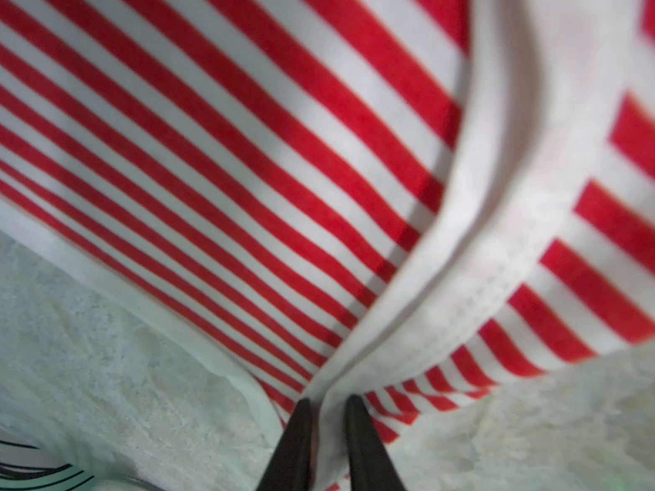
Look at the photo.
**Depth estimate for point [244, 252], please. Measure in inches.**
2.9 inches

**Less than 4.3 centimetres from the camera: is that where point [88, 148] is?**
no

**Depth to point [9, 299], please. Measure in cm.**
11.5 centimetres

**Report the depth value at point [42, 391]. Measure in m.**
0.158 metres

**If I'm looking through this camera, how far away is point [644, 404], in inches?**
2.7 inches

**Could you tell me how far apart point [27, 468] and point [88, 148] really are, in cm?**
31.7 centimetres

